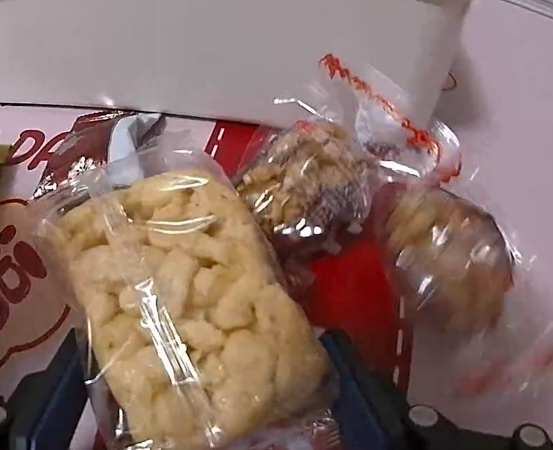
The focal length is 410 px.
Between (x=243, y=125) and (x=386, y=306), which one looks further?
(x=243, y=125)

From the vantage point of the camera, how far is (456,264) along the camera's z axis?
11.6 cm

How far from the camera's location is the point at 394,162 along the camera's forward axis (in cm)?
13.3

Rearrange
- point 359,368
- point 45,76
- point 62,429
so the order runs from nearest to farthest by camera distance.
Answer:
point 62,429 < point 359,368 < point 45,76

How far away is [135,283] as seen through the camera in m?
0.102

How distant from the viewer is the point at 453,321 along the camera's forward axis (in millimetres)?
113

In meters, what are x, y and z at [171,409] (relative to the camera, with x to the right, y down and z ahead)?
(-0.023, 0.042, 0.084)

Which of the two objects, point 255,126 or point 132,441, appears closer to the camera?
point 132,441

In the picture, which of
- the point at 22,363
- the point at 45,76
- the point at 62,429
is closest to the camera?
the point at 62,429

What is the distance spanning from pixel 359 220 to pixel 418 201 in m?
0.021

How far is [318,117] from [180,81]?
7.7 cm

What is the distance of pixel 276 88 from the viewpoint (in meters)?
0.173

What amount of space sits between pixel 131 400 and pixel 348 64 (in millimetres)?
141

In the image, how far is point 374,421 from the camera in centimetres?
7.6

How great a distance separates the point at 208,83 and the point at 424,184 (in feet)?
0.351

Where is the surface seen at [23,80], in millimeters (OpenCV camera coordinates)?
(-147, -88, 196)

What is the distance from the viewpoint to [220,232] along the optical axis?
0.105 meters

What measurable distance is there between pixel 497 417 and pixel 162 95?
20.1 cm

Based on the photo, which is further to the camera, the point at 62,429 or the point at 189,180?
the point at 189,180

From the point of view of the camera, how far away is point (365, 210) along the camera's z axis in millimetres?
132

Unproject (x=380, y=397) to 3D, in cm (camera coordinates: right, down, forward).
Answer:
(2.5, 3.8, 8.4)

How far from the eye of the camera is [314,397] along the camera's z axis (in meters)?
0.093

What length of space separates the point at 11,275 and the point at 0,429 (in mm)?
100
